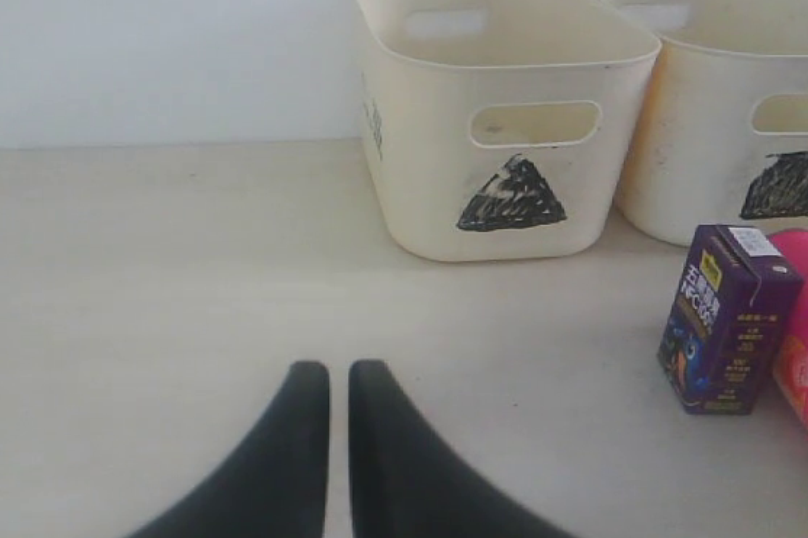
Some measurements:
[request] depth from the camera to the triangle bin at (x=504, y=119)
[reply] 496mm
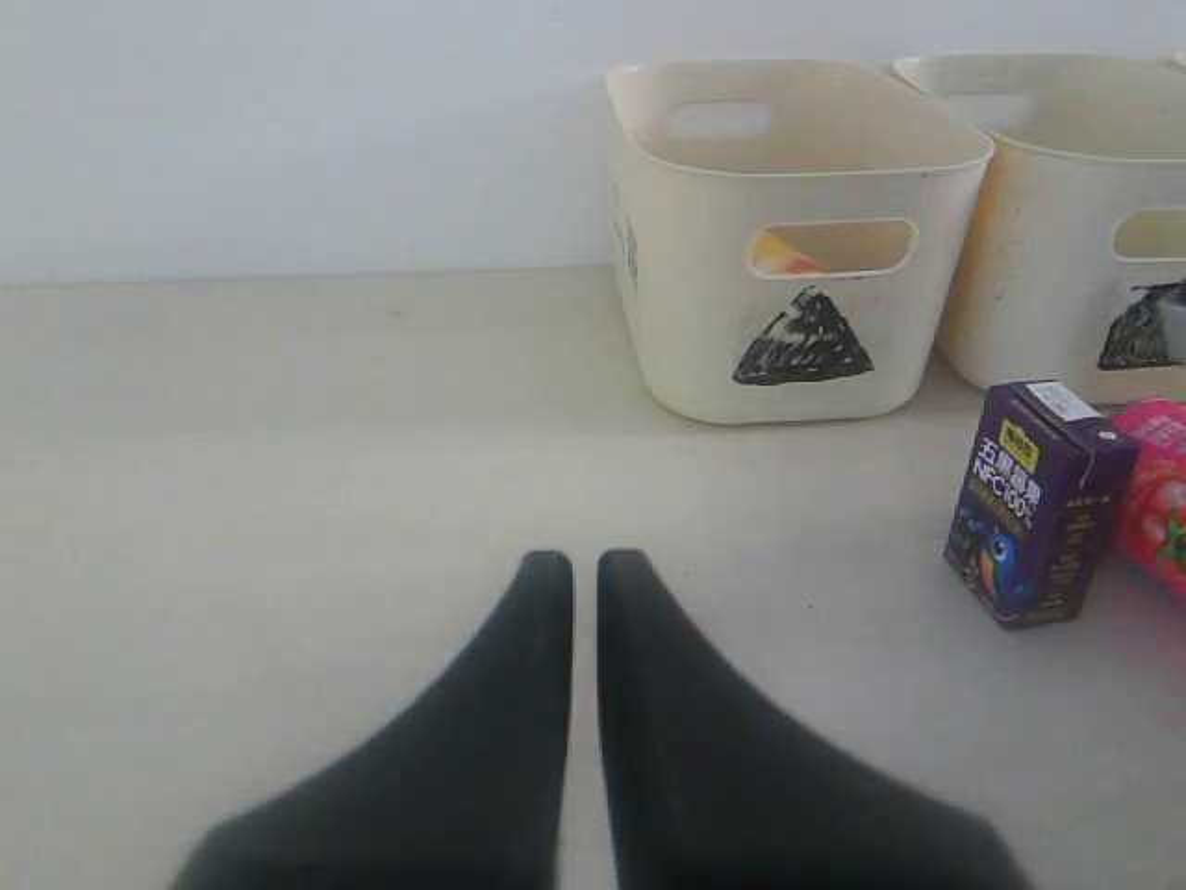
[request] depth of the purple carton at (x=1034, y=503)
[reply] 347mm
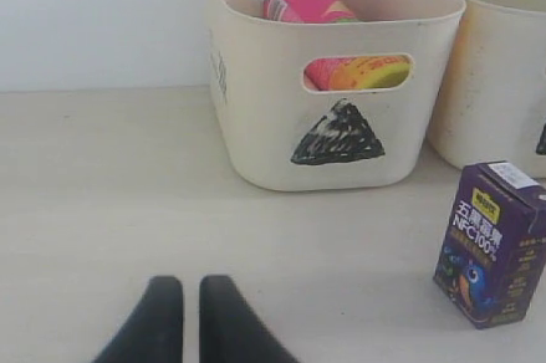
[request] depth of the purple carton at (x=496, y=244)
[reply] 345mm
